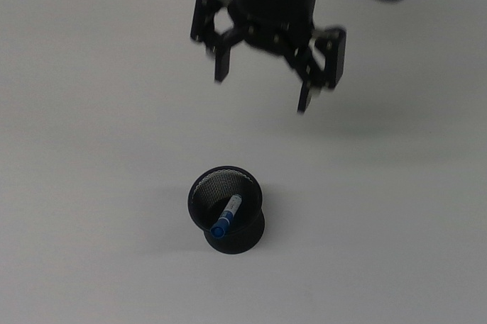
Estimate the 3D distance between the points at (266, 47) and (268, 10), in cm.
6.5
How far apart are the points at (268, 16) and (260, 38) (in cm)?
5.4
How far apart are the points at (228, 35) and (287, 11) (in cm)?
8.2
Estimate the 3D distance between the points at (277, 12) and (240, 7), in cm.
3.5
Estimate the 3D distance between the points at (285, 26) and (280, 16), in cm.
3.3
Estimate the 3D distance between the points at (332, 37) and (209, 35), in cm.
13.2
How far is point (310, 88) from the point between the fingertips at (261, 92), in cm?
6.7
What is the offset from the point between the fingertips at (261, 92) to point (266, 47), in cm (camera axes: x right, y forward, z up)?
1.2, -5.7, 3.8
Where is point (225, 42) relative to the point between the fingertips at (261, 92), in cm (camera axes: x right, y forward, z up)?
-2.8, -5.2, 4.3
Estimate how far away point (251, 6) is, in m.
0.54
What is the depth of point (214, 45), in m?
0.62
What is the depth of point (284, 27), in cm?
57.7
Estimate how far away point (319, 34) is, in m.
0.58
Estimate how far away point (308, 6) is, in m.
0.55
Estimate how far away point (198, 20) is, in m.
0.60
